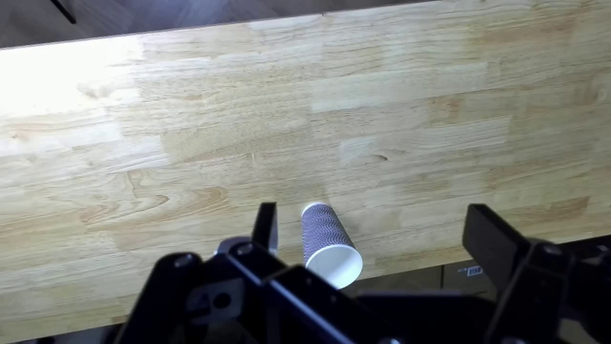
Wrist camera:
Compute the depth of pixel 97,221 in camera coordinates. The depth is 578 millimeters.
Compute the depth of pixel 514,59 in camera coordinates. The depth is 548 millimeters.
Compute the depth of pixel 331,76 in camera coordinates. The depth is 520 millimeters.
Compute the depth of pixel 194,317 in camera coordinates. The depth is 110 millimeters.
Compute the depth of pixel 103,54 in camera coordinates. The depth is 461 millimeters.
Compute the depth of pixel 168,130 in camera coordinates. The depth is 523 millimeters.
